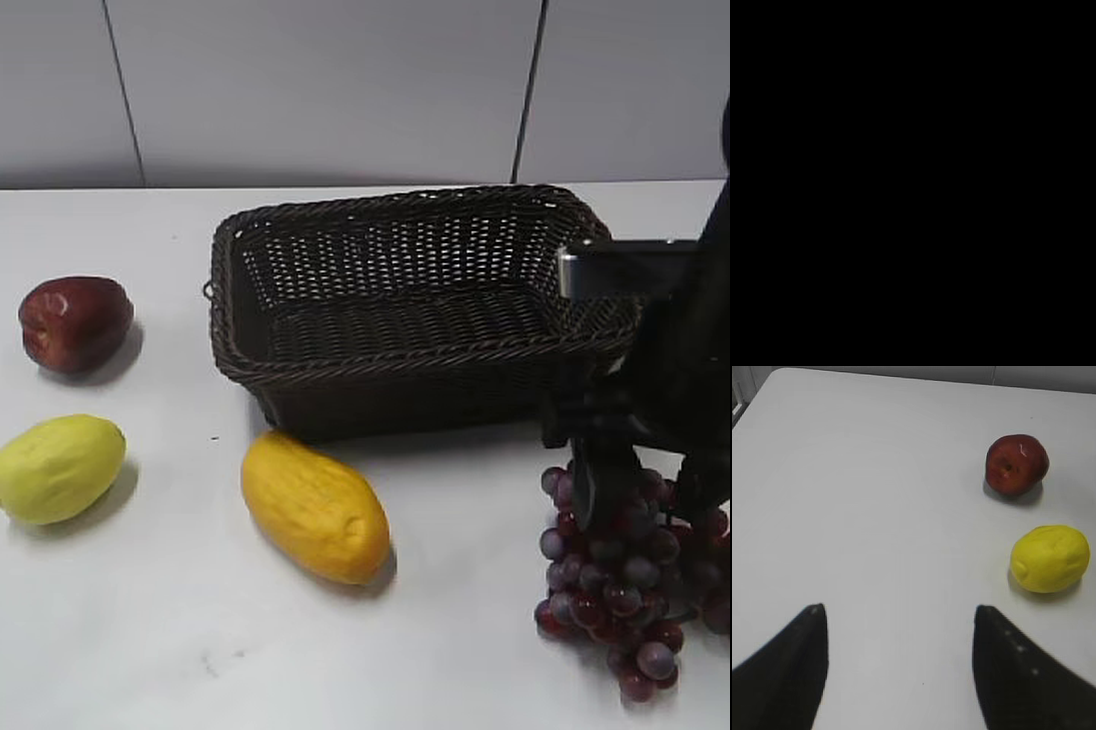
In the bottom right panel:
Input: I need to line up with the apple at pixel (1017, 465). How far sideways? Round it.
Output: Right 0.13 m
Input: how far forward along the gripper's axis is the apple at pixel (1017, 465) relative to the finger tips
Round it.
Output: 0.31 m
